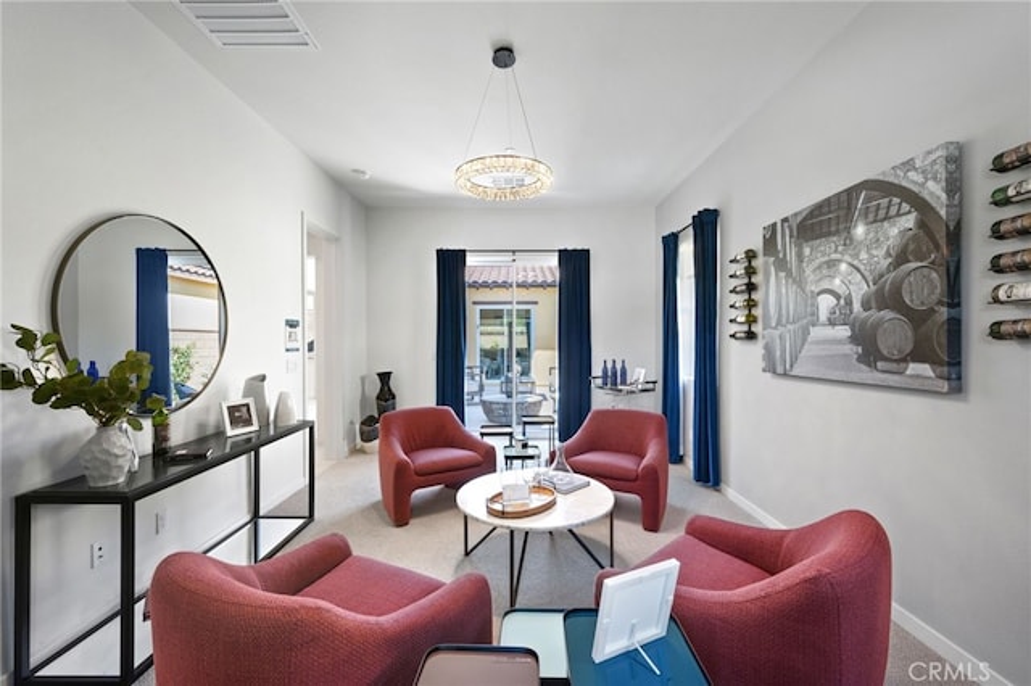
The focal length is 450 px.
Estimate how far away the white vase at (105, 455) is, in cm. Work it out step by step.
Endpoints: (108, 426), (108, 486)
Real size ≈ 25.4 cm
Size in pixels = 486 − 426 = 60 px
Distance from the camera = focal length × real size / size in pixels = 450 × 25.4 / 60 = 190.5 cm
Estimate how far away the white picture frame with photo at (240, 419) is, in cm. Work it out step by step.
Endpoints: (236, 400), (243, 434)
Real size ≈ 23.4 cm
Size in pixels = √((243 − 236)² + (434 − 400)²) = 35 px
Distance from the camera = focal length × real size / size in pixels = 450 × 23.4 / 35 = 300.9 cm
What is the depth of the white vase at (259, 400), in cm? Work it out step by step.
Endpoints: (258, 373), (263, 428)
Real size ≈ 39.5 cm
Size in pixels = √((263 − 258)² + (428 − 373)²) = 55 px
Distance from the camera = focal length × real size / size in pixels = 450 × 39.5 / 55 = 323.2 cm
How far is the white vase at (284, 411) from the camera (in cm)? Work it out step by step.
Endpoints: (285, 390), (285, 426)
Real size ≈ 26.4 cm
Size in pixels = 426 − 390 = 36 px
Distance from the camera = focal length × real size / size in pixels = 450 × 26.4 / 36 = 330.0 cm
